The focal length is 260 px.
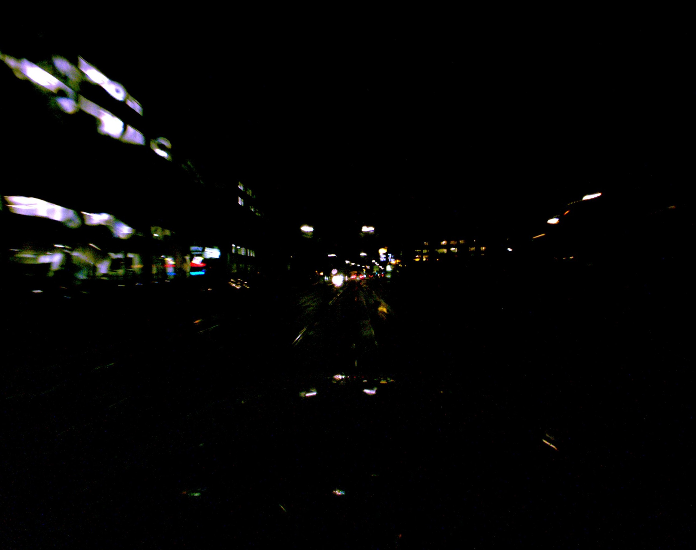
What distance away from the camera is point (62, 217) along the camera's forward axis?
806 inches

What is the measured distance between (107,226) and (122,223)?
4.15 m

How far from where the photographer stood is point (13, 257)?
16.5 meters

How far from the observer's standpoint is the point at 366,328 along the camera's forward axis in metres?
7.61

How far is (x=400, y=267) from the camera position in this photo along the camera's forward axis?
4166 cm

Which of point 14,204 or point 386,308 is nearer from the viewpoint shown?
point 386,308

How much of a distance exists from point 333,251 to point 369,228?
586 cm

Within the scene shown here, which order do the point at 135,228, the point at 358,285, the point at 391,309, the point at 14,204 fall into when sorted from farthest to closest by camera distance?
the point at 358,285 > the point at 135,228 > the point at 14,204 > the point at 391,309

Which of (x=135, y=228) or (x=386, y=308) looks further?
(x=135, y=228)

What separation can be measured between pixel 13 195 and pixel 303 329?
2285cm

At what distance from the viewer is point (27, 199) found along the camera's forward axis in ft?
56.4

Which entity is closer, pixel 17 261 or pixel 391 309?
pixel 391 309

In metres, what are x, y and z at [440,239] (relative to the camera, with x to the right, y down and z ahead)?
(9.99, -3.75, 29.61)

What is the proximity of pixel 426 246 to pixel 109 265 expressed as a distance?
31.3 m

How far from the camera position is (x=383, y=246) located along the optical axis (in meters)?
60.7

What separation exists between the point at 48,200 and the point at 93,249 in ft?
14.3

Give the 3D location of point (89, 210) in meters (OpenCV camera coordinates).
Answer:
(-21.35, -5.00, 21.13)

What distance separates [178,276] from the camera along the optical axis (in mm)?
31476

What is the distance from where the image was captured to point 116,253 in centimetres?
2338

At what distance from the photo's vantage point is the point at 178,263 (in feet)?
103

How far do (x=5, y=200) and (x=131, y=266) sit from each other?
944 cm

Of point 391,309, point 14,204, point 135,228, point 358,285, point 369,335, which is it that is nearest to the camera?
point 369,335

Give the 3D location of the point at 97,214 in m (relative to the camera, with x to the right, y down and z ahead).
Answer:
(-21.25, -4.86, 21.64)
